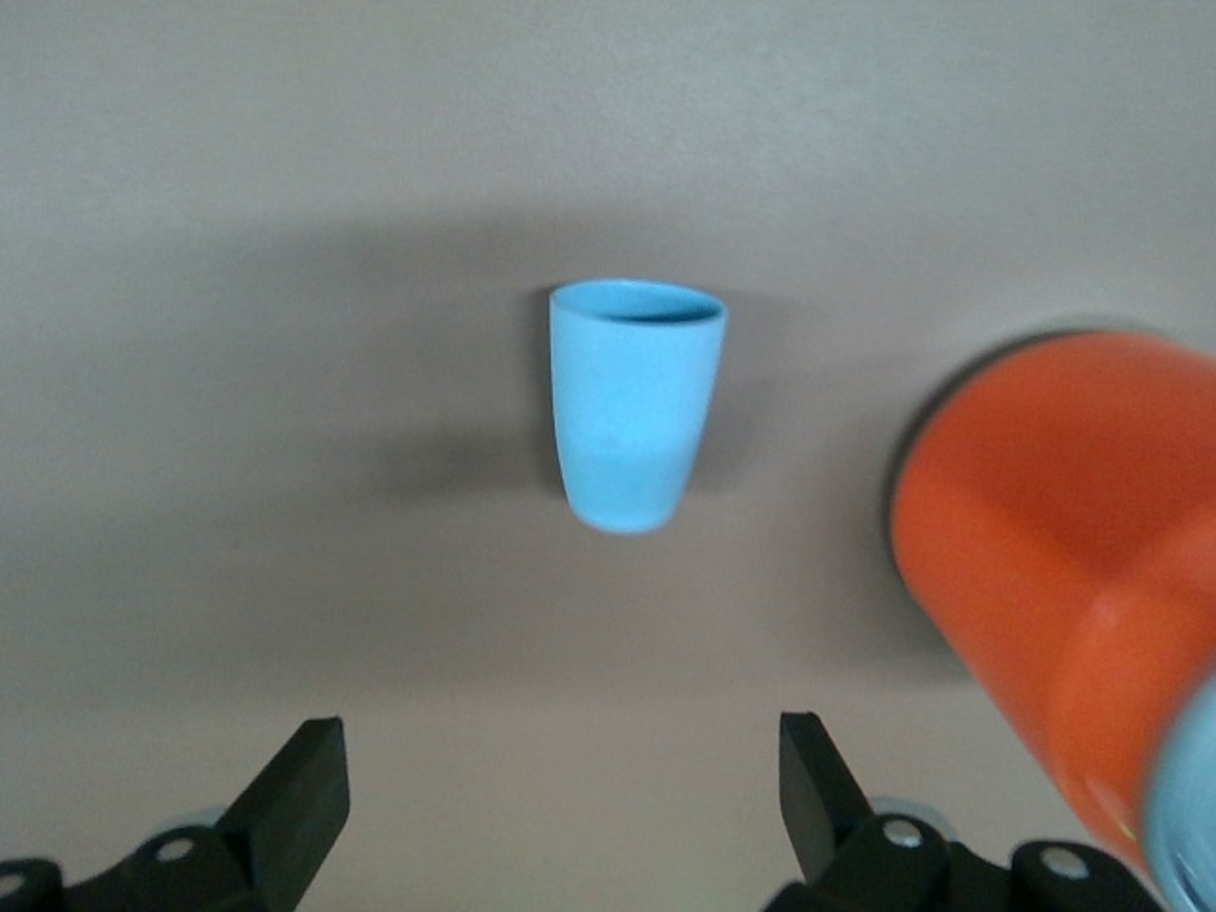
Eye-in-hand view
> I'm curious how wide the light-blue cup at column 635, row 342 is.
69 millimetres
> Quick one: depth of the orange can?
275 millimetres
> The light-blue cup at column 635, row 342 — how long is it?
119 millimetres
